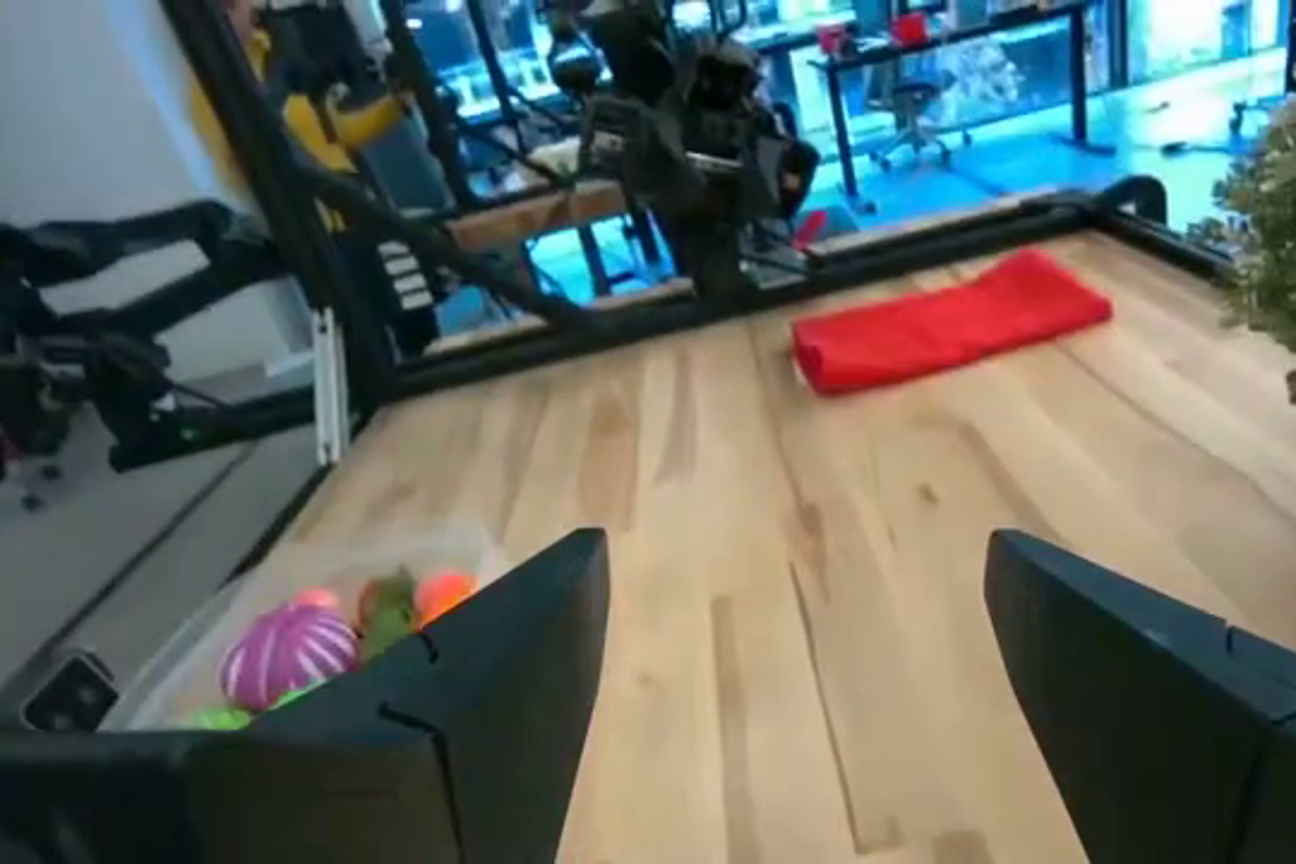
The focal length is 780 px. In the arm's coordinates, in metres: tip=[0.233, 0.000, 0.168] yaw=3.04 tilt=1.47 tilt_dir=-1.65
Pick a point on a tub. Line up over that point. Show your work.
Tub: at (318, 646)
Going straight down, the gripper lands: below the image
Offset right in the image ≈ -0.245 m
Offset up in the image ≈ 0.184 m
Image right, in the arm's axes = (cos(yaw), sin(yaw)) = (cos(3.04), sin(3.04)) = (-0.995, 0.101)
Image up, in the arm's axes = (-sin(yaw), cos(yaw)) = (-0.101, -0.995)
Move = offset right · image right + offset up · image up = -0.245 · (-0.995, 0.101) + 0.184 · (-0.101, -0.995) = (0.225, -0.208) m
New position = tip + move = (0.233, 0.000) + (0.225, -0.208) = (0.458, -0.208) m
Length of the move = √(0.225² + (-0.208)²) = 0.306 m
Lined up before the move (within 0.02 m)? 0.306 ≥ 0.02, so no
